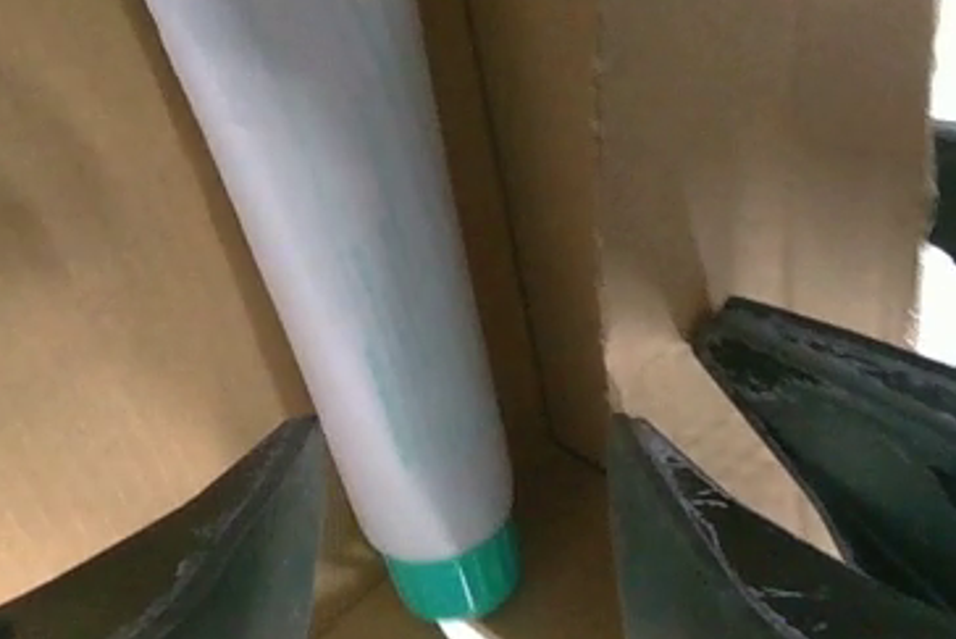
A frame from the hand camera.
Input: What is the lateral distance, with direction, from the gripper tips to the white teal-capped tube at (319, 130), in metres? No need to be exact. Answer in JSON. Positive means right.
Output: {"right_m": -0.02}
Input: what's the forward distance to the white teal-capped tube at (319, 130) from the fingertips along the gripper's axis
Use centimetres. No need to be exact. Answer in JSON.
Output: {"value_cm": 4}
